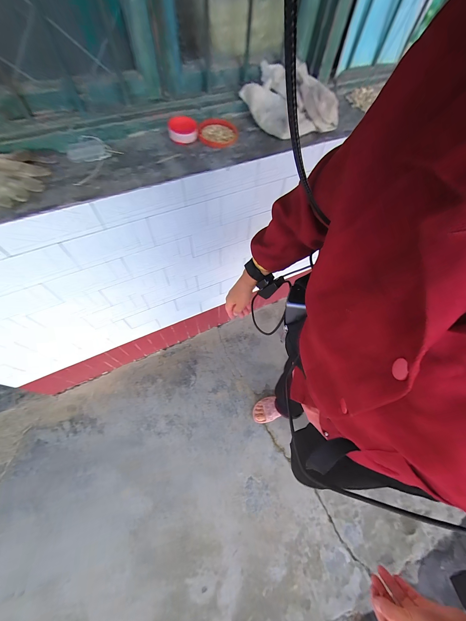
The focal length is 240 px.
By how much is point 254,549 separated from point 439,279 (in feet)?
4.306

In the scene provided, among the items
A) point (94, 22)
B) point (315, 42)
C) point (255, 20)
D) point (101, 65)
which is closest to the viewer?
point (94, 22)

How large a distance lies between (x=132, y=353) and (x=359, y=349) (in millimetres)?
1157

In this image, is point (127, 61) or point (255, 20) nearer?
point (127, 61)

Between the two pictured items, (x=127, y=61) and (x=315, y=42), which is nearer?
(x=127, y=61)

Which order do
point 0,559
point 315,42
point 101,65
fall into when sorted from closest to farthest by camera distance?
point 101,65 → point 315,42 → point 0,559

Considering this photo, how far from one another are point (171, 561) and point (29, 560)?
21.25 inches

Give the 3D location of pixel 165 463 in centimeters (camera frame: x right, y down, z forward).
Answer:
(-30.6, 68.8, 108.3)

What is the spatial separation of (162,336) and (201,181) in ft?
2.598

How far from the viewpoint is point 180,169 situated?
551 millimetres

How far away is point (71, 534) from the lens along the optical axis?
3.149 feet

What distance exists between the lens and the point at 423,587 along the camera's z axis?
3.429 ft

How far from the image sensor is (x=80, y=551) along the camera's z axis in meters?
0.937

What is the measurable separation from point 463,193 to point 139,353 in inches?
49.97

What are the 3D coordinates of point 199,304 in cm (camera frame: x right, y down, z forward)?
(-14.9, -2.7, 105.7)

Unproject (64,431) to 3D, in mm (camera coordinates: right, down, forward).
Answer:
(-773, 557, 1103)

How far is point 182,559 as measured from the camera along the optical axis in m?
0.942

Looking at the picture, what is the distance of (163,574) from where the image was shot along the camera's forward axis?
91.4 centimetres

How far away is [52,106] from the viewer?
51.1 centimetres

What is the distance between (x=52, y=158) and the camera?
0.518m

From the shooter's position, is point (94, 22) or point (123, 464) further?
point (123, 464)

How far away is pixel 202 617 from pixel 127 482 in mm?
541

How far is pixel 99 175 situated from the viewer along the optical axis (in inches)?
20.45
